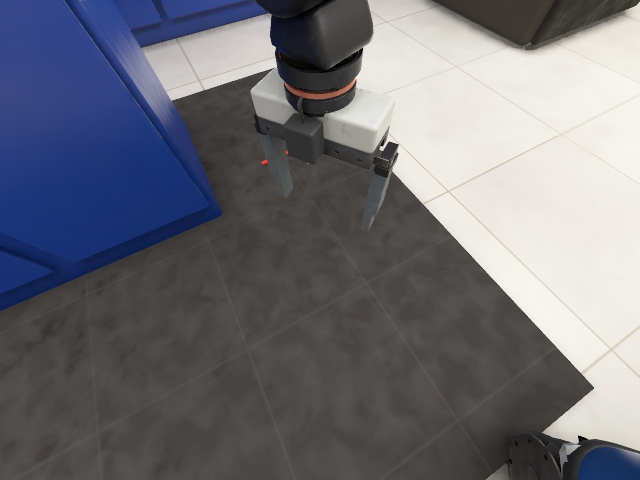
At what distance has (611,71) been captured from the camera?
2.632 feet

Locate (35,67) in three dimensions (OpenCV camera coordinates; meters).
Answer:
(-0.296, -0.180, 0.257)

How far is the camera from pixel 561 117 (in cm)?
70.6

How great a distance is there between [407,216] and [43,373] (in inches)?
29.39

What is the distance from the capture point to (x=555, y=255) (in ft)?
1.664

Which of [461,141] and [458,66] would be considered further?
[458,66]

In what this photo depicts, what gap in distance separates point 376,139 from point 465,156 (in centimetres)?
56.4

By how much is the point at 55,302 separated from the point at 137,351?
0.218 metres

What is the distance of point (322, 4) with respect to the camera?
152 mm

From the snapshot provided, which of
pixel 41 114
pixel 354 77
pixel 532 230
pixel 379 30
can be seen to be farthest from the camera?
pixel 379 30

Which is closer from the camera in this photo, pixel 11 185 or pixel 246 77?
pixel 11 185

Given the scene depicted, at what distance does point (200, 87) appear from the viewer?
33.16 inches

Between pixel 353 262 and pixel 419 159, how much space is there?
1.152 ft

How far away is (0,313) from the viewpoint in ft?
1.583

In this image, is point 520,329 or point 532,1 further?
point 532,1

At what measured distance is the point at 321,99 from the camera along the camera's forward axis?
0.658ft

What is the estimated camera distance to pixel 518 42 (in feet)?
2.864

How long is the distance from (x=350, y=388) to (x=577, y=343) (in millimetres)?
404

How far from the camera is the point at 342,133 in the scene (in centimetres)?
22.0

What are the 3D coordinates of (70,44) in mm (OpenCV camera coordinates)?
(-259, -203, 256)

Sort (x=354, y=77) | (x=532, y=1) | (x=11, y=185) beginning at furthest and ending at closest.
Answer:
(x=532, y=1)
(x=11, y=185)
(x=354, y=77)

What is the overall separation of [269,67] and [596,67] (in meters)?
1.100

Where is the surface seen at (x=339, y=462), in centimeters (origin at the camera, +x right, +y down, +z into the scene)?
(2.8, 32.4, 35.9)
